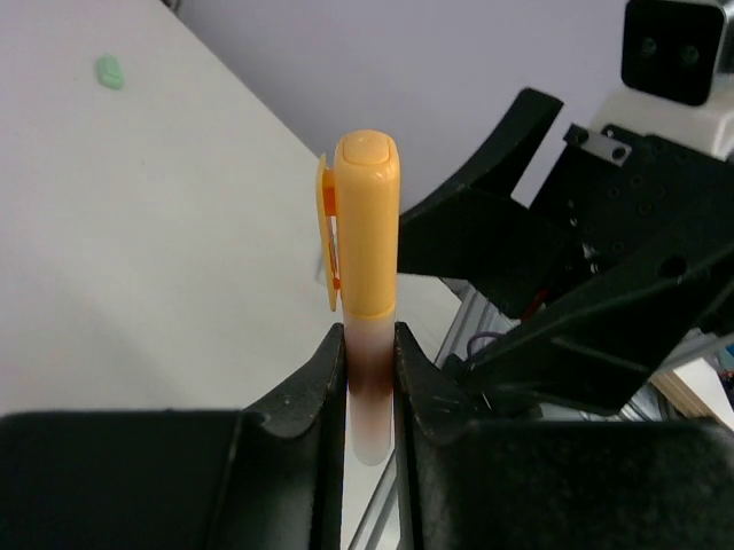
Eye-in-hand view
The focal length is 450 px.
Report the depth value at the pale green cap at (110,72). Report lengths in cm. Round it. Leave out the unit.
55

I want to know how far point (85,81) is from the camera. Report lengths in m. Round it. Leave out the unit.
0.52

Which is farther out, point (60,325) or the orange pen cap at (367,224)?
point (60,325)

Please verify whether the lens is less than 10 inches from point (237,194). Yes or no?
No

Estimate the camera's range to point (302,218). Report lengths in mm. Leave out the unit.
626

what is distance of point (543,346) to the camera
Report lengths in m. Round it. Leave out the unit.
0.15

